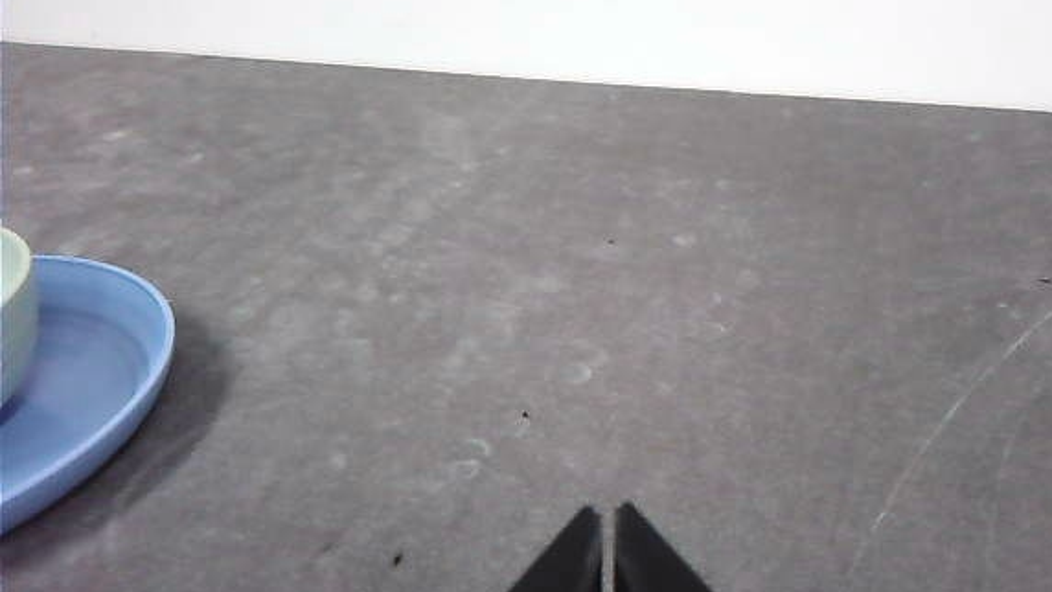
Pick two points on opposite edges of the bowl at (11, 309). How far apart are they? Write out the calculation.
Actual span ~ 5.9 cm
Edges: (19, 236), (19, 387)
Span in pixels = 387 - 236 = 151 px
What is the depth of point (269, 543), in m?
0.274
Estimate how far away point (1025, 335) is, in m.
0.389
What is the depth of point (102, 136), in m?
0.589
